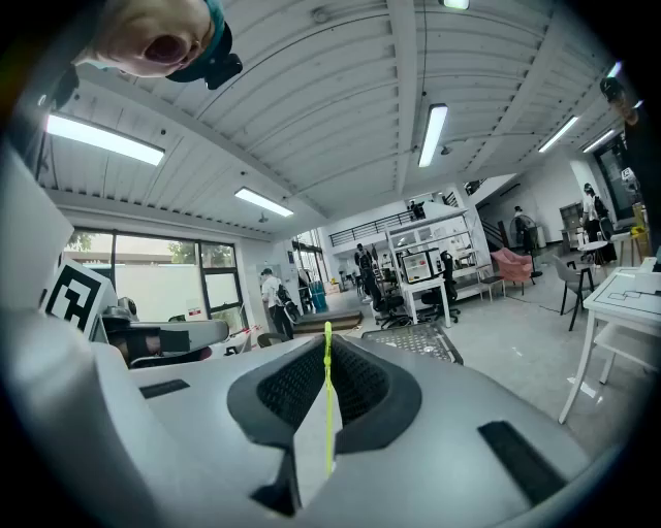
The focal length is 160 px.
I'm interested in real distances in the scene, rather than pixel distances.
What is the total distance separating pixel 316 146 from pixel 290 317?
9.213 ft

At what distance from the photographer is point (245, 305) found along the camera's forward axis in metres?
3.390

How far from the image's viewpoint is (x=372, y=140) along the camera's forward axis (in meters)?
1.831

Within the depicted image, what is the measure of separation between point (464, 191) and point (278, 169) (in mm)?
4019

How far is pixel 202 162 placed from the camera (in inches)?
54.40

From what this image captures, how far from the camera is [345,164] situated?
2264 mm

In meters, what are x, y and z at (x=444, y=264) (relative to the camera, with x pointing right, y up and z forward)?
(1.903, -0.066, 2.285)

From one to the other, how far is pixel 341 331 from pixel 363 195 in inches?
122.09

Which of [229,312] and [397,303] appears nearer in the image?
[397,303]

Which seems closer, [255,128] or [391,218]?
[255,128]

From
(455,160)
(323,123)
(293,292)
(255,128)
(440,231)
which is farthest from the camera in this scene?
(440,231)

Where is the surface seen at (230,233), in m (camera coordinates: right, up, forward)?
(-2.302, 0.620, 3.189)

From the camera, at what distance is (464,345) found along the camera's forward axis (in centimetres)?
139.5

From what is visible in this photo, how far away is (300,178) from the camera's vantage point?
237.5 cm

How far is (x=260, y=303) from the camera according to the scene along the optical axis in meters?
3.196

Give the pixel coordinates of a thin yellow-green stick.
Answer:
[329,402]

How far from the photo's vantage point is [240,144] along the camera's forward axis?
1.392m

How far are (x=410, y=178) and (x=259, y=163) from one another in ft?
10.040

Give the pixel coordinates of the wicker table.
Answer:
[420, 341]
